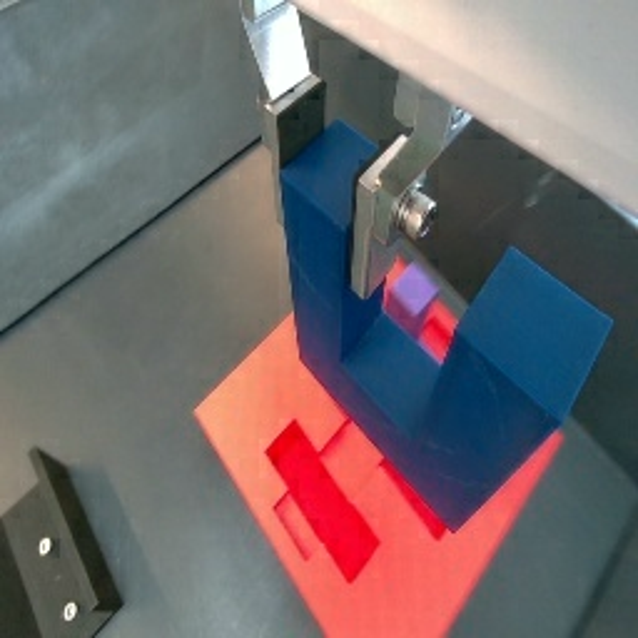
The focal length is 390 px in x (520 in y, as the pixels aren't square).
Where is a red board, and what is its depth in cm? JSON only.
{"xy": [367, 557], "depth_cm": 31.5}
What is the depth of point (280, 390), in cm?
35.2
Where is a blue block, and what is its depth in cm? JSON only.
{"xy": [517, 362], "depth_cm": 10.0}
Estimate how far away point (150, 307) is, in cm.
44.3
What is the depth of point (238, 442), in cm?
33.3
